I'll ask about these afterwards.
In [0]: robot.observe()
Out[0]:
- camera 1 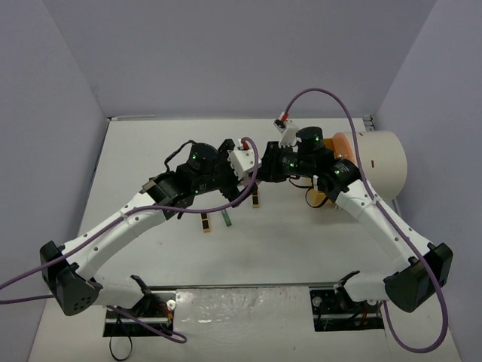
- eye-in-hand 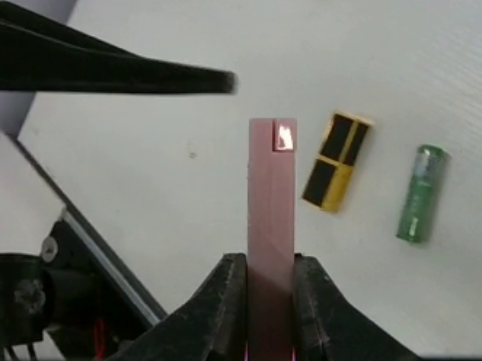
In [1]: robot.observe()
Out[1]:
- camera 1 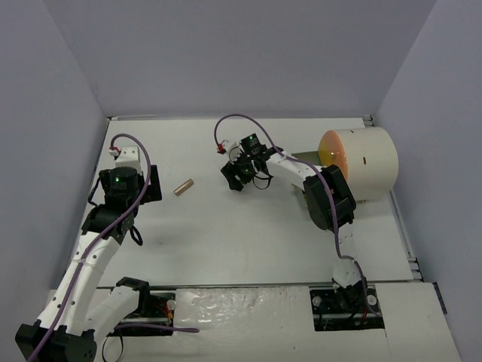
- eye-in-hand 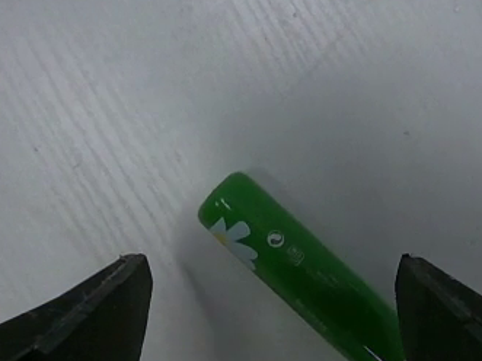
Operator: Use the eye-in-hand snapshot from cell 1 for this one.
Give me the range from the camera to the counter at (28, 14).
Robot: 16.6 centimetres
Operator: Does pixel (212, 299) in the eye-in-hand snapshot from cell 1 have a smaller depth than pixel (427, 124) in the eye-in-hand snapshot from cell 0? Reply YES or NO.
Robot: YES
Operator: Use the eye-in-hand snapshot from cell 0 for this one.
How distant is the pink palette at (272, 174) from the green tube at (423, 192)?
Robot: 27.9 centimetres
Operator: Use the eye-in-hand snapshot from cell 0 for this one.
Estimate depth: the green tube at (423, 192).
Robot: 38.9 centimetres
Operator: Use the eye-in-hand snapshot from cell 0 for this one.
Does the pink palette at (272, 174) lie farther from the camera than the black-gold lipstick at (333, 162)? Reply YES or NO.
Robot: NO
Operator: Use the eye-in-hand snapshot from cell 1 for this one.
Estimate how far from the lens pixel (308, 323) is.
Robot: 16.9 centimetres
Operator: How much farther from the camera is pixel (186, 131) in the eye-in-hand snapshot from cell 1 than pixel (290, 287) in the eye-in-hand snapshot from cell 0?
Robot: 3.4 centimetres
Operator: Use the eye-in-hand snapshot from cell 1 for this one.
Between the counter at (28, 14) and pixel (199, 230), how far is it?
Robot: 7.9 centimetres
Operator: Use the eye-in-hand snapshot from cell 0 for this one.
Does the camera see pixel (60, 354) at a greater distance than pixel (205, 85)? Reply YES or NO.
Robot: YES
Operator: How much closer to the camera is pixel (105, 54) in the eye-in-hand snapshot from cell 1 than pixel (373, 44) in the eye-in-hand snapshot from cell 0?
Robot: 27.9 centimetres
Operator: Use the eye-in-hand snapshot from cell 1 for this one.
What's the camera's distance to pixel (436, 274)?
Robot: 12.2 centimetres
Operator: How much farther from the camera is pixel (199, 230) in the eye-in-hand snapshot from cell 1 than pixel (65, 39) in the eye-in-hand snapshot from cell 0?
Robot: 3.1 centimetres
